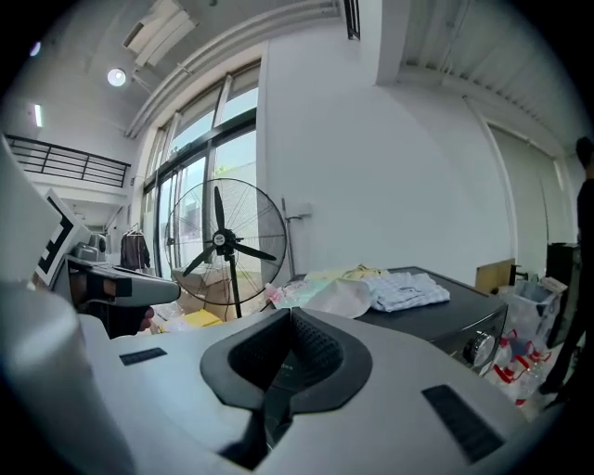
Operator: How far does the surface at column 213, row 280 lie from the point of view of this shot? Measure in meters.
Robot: around 1.049 meters
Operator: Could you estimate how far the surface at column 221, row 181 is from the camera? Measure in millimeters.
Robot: around 788 millimeters
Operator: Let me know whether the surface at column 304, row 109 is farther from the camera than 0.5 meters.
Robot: yes
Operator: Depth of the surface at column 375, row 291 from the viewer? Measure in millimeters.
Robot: around 279 millimeters
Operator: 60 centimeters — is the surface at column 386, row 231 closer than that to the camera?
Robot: no
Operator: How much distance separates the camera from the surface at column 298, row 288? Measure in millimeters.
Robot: around 301 millimeters
